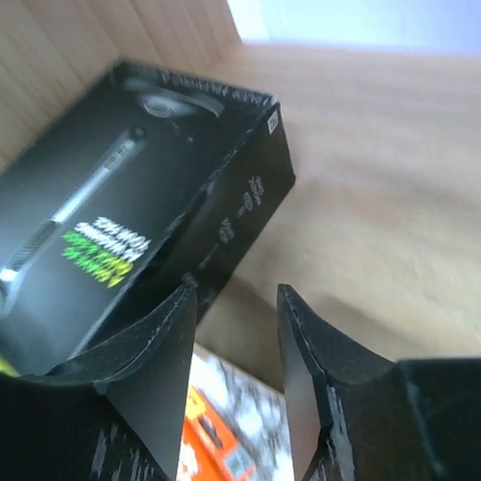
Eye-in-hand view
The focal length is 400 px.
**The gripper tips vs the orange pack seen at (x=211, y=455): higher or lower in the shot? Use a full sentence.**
The gripper tips are higher in the shot.

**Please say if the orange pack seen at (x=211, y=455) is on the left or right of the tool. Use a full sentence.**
Compared with the jaws, the orange pack seen at (x=211, y=455) is off to the left.

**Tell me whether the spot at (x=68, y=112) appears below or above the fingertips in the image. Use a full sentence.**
The spot at (x=68, y=112) appears above the fingertips in the image.

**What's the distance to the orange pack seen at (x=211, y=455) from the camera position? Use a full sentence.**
The distance from the camera to the orange pack seen at (x=211, y=455) is 330 mm.

